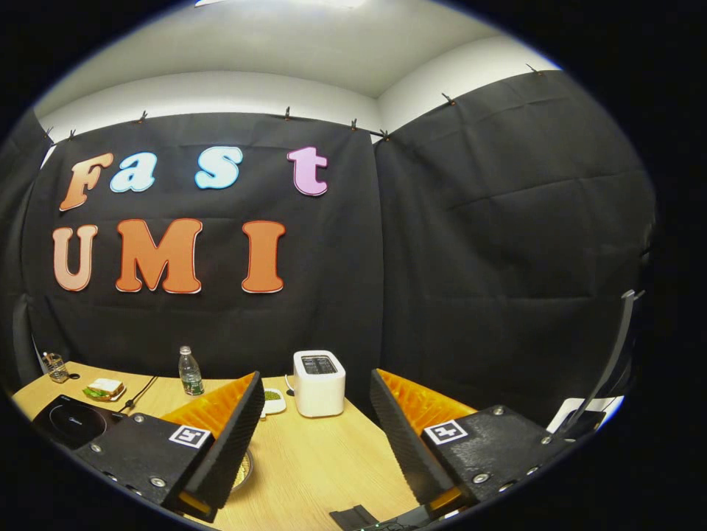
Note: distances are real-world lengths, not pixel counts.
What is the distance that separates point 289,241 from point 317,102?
4.341 ft

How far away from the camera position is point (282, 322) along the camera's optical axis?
0.852 meters

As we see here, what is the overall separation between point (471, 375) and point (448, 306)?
28.8cm

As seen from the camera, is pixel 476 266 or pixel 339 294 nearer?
pixel 476 266

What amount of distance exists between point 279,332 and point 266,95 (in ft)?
5.540

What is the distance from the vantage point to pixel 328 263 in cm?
96.0

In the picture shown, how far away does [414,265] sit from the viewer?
94.5 cm

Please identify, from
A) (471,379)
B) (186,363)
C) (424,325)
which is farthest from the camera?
(424,325)

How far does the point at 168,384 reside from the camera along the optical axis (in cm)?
50.4

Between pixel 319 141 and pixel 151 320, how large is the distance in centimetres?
119.3

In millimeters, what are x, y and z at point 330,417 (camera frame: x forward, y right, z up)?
(485, -40, -441)

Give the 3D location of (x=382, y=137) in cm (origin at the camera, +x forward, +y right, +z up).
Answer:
(122.0, 20.8, 86.4)

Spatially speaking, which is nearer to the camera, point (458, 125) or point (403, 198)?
point (458, 125)

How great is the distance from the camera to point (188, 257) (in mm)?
688

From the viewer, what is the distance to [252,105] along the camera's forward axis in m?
1.092

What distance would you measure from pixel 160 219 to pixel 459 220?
1088 mm

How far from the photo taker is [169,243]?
648 millimetres

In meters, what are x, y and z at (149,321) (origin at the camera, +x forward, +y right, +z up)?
(0.588, -0.724, -0.230)

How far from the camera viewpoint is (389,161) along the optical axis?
3.695ft

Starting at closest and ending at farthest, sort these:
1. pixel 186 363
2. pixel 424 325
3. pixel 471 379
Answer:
pixel 186 363 < pixel 471 379 < pixel 424 325

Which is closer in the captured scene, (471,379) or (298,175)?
(471,379)

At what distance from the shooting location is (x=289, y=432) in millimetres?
405

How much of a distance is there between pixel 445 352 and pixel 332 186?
91.1cm
